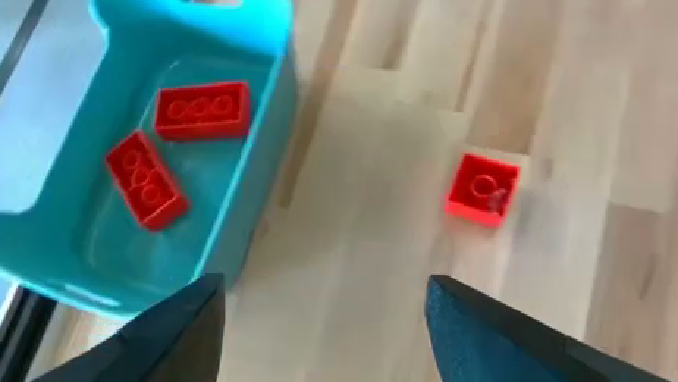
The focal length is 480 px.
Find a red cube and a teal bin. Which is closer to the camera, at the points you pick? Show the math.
Red cube: pixel (479, 202), depth ≈ 25.9 cm
Teal bin: pixel (71, 247), depth ≈ 31.8 cm
Comparison: 25.9 < 31.8
Answer: red cube
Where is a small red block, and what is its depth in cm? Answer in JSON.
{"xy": [156, 199], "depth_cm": 30.6}
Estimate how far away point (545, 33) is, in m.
0.30
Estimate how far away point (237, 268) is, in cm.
28.7
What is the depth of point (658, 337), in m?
0.23
